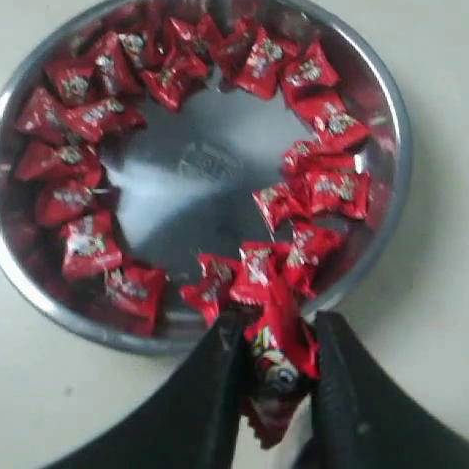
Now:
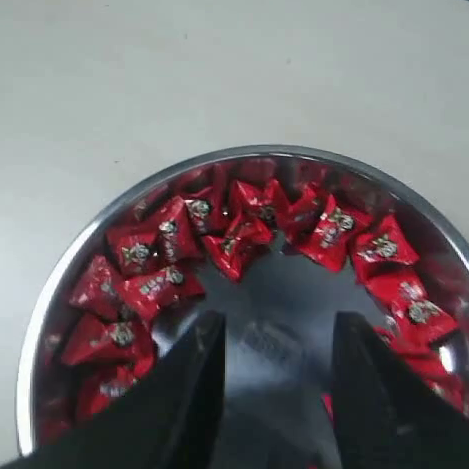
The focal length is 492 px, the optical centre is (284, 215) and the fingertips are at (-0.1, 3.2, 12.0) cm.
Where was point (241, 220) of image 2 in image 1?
[176, 54]
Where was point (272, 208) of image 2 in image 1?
[205, 42]
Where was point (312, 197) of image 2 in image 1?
[244, 30]
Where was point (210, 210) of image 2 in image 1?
[144, 45]
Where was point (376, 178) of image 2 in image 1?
[303, 6]
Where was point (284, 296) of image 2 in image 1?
[220, 122]
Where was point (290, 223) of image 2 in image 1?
[223, 55]
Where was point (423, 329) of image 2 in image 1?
[340, 137]
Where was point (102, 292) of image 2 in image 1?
[47, 120]
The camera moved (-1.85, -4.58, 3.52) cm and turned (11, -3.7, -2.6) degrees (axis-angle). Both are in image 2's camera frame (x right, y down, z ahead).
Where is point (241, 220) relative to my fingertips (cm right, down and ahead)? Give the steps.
Match in image 1: (176, 54)
Lens distortion: small
Without the rotation = (176, 54) rotated by (-11, 3.7, 2.6) degrees = (218, 151)
Parallax in y = 151 − 220 = -69 px
Pixels from centre = 151 − 215 = -64 px
Depth = (focal length × move down − pixels from centre × move ahead) / parallax = (492 × (-4.58) − (-64) × 3.52) / (-69) = (-2253.36 − (-225.28)) / (-69) = -2028.08 / (-69) = 29.4 cm
Right of the camera = (x − centre x) × depth / focal length = (241 − 284) × 29.4 / 492 = -2.6 cm
Down from the camera = (y − centre y) × depth / focal length = (220 − 215) × 29.4 / 492 = 0.3 cm
Offset = (right, down, depth) − fingertips = (-2.6, 0.3, 29.4) − (-0.1, 3.2, 12.0) = (-2.5, -2.9, 17.4) cm
Would closing now pinch that exact spot? no
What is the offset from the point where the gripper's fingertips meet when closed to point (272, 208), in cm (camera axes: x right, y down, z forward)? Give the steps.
Match in image 1: (205, 42)
Lens distortion: small
Without the rotation = (205, 42) rotated by (-11, 3.7, 2.6) degrees = (246, 141)
Parallax in y = 141 − 208 = -67 px
Pixels from centre = 141 − 215 = -74 px
Depth = (focal length × move down − pixels from centre × move ahead) / parallax = (492 × (-4.58) − (-74) × 3.52) / (-67) = (-2253.36 − (-260.48)) / (-67) = -1992.88 / (-67) = 29.7 cm
Right of the camera = (x − centre x) × depth / focal length = (272 − 284) × 29.7 / 492 = -0.7 cm
Down from the camera = (y − centre y) × depth / focal length = (208 − 215) × 29.7 / 492 = -0.4 cm
Offset = (right, down, depth) − fingertips = (-0.7, -0.4, 29.7) − (-0.1, 3.2, 12.0) = (-0.6, -3.6, 17.7) cm
Would closing now pinch that exact spot? no
